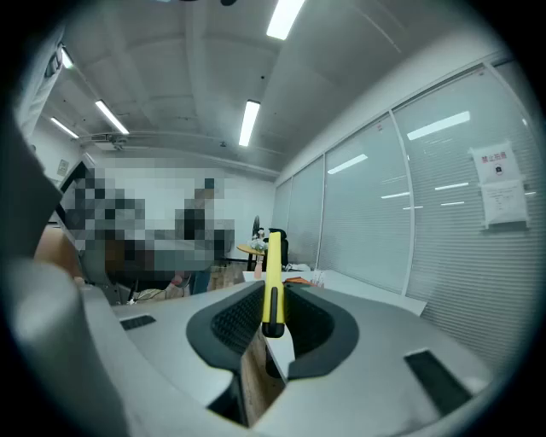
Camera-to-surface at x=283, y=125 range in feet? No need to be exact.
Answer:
Roughly 9 ft
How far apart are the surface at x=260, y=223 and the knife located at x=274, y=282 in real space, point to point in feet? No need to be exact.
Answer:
Roughly 12 ft
